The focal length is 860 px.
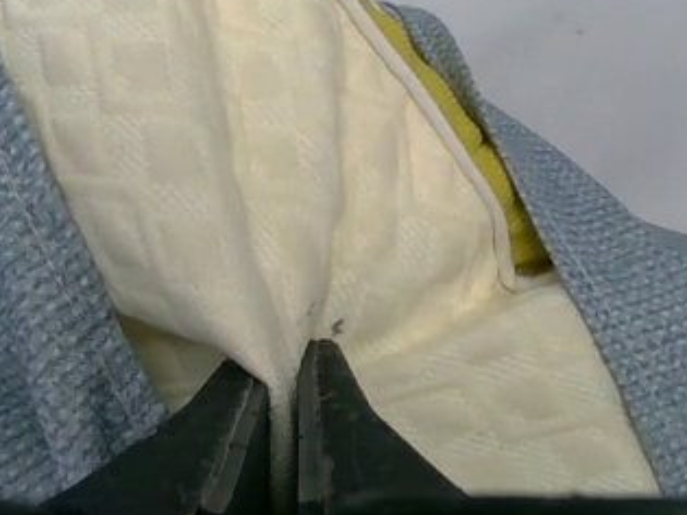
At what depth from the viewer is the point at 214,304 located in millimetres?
121

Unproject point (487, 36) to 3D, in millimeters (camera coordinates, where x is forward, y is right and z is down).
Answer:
(513, 88, -136)

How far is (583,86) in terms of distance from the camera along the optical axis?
51.7cm

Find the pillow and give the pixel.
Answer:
[177,53]

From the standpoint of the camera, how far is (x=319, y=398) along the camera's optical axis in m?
0.108

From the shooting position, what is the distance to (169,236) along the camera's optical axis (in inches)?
4.78

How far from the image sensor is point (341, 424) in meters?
0.102

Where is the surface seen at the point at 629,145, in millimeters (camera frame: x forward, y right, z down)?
(509, 173, -69)

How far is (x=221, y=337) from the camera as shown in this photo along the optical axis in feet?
0.405

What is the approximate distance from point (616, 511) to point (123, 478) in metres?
0.062

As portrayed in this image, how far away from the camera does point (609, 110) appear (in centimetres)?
51.6

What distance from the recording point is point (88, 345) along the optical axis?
122 mm

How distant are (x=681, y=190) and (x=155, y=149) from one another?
446 millimetres
